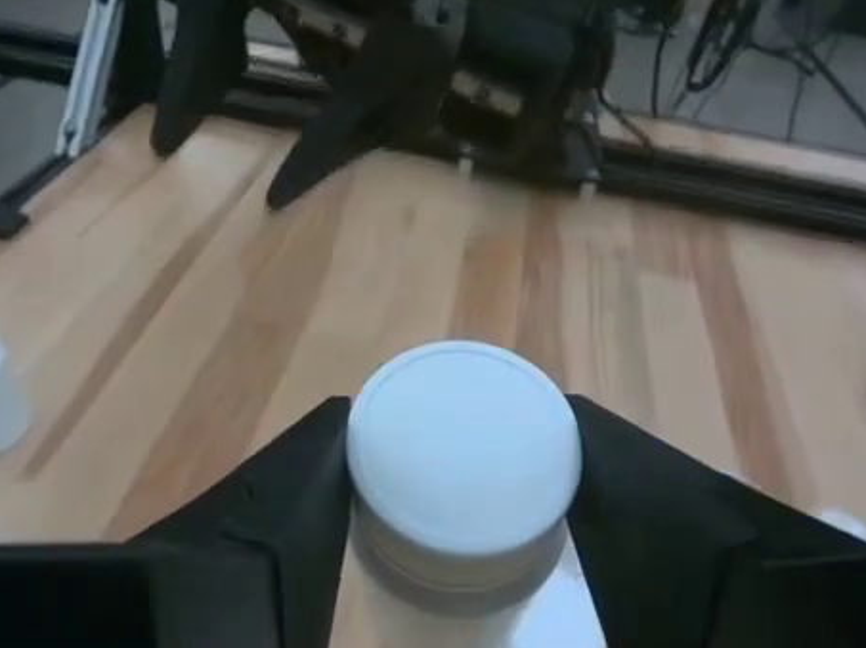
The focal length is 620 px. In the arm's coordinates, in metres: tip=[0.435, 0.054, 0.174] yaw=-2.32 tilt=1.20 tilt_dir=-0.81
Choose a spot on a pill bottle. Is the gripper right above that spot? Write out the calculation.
Pill bottle: at (463, 440)
Where the gripper would land: (454, 419)
Error right in the image: about -0.003 m
Error up in the image: about -0.013 m
Image right, in the arm's axes = (cos(yaw), sin(yaw)) = (cos(-2.32), sin(-2.32)) = (-0.681, -0.732)
Image up, in the arm's axes = (-sin(yaw), cos(yaw)) = (0.732, -0.681)
Move = error right * image right + error up * image up = -0.003 * (-0.681, -0.732) + (-0.013) * (0.732, -0.681) = (-0.007, 0.011) m
Target = tip + move = (0.435, 0.054) + (-0.007, 0.011) = (0.428, 0.065) m
Length of the move = sqrt((-0.007)^2 + 0.011^2) = 0.013 m
Lined up (within 0.02 m)? 0.013 < 0.02, so yes
